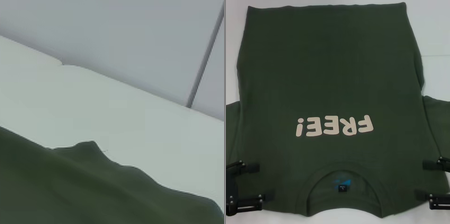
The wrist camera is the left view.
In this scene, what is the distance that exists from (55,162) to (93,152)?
6.2 centimetres

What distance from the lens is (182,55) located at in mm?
878

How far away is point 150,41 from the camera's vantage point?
89.0 centimetres

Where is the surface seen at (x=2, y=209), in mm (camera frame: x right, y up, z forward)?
(-74, -67, 462)

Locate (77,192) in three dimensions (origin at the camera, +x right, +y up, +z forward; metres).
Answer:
(-0.026, -0.062, 0.518)

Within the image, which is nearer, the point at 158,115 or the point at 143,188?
the point at 143,188

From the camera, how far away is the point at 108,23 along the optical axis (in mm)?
906

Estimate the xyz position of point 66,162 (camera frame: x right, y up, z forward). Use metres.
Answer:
(-0.036, -0.041, 0.550)

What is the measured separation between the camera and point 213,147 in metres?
0.76

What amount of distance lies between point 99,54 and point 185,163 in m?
0.28

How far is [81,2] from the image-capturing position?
915 millimetres

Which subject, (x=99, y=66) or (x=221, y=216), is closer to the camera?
(x=221, y=216)

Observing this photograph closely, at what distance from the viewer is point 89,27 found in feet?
3.01

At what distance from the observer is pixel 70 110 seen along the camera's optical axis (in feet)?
2.40

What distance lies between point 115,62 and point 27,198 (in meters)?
0.45

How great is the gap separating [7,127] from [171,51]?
31.9cm

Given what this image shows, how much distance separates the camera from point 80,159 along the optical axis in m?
0.58

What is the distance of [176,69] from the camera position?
2.899ft

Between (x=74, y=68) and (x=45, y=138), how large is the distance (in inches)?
11.51

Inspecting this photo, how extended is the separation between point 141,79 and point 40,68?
5.32 inches
